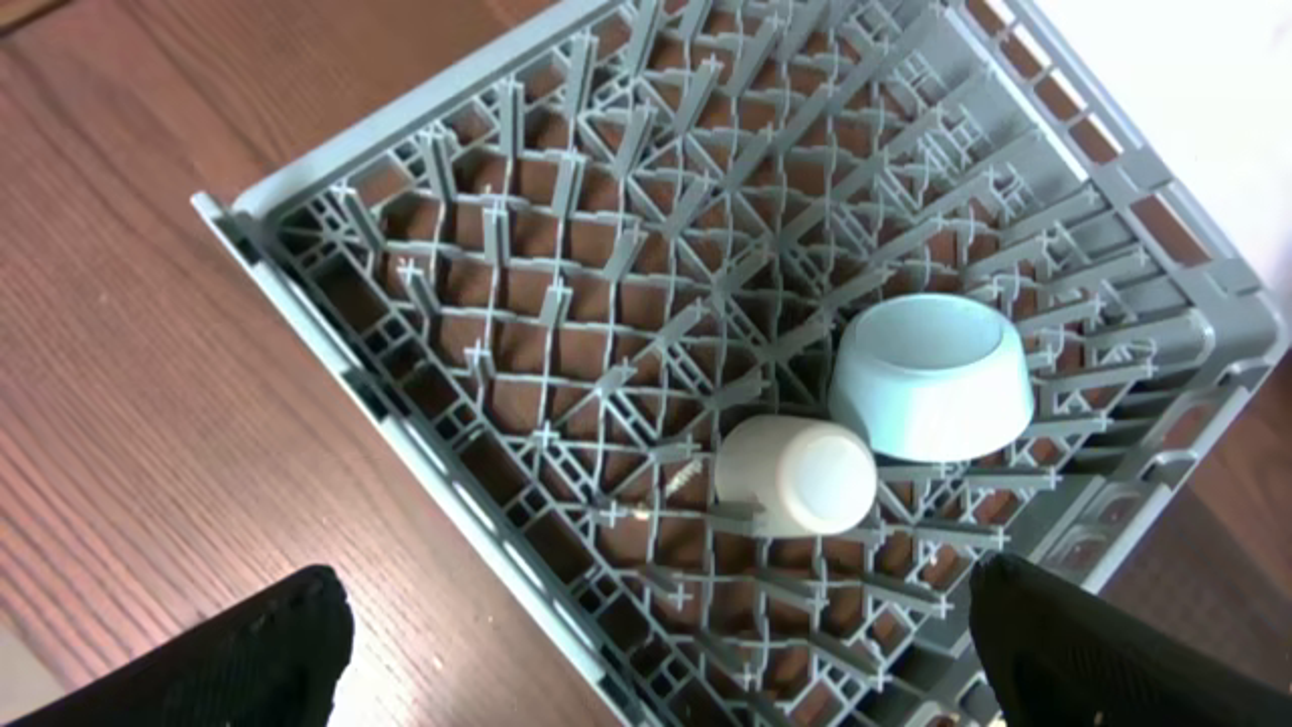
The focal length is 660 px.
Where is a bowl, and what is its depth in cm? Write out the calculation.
Location: (931, 384)
Edge pixels: (832, 377), (1028, 377)
Span in the image = 1028 - 832 = 196 px
Actual span ≈ 11.0 cm
Depth = focal length · actual span / span in the image = 660 · 11.0 / 196 = 37.0 cm
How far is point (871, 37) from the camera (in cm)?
50.7
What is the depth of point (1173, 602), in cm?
49.1
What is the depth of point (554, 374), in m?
0.421
